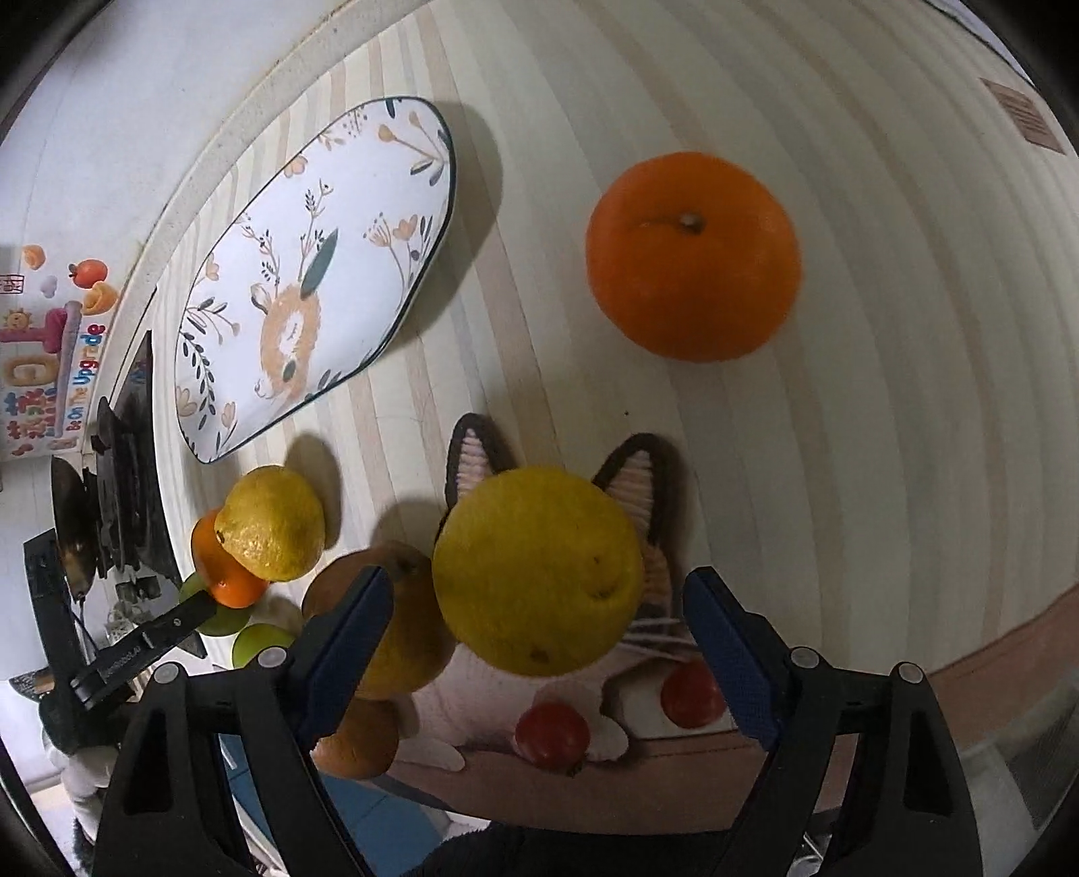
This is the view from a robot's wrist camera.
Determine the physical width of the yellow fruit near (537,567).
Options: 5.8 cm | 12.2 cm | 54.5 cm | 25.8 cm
5.8 cm
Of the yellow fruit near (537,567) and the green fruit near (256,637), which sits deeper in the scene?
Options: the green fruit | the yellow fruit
the green fruit
